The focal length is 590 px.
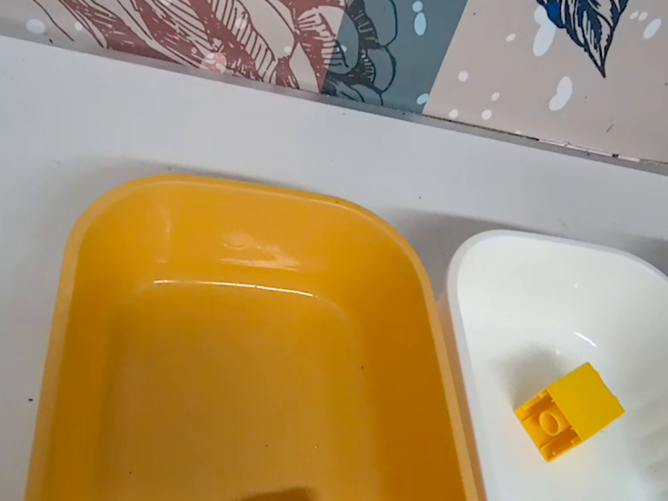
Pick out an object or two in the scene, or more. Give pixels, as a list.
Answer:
- yellow tray (79, 340)

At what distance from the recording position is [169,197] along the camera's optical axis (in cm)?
27.5

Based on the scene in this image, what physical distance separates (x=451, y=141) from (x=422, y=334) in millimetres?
227

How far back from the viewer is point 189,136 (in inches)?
15.05

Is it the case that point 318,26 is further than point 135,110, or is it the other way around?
point 318,26

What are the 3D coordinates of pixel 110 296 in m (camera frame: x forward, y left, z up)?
(0.284, 0.108, -0.022)

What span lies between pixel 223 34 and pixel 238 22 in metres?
0.013

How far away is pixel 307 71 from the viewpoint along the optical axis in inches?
18.54

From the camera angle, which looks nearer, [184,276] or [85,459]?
[85,459]

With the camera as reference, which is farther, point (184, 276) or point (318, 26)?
point (318, 26)

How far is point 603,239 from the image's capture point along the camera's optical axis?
0.460m

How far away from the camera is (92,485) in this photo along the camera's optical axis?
24.2cm

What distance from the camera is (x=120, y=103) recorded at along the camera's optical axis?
0.379 meters

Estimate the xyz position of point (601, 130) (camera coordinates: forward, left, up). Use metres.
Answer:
(0.549, -0.238, 0.098)

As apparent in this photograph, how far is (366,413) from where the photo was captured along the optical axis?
0.989 feet

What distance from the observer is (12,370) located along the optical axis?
263 millimetres

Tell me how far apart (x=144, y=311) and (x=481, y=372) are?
0.625ft

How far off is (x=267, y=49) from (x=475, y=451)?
0.322 m
